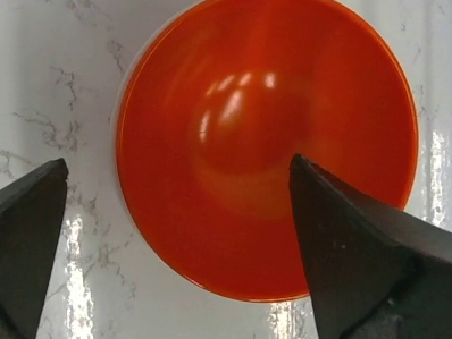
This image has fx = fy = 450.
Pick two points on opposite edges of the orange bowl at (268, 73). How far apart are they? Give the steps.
Physical span ≈ 11.2 cm
Edges: (146, 240), (376, 34)
Span in pixels = sqrt((376 - 146)^2 + (240 - 34)^2) = 309 px
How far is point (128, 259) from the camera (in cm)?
21.9
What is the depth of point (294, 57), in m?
0.18
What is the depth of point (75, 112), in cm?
21.4
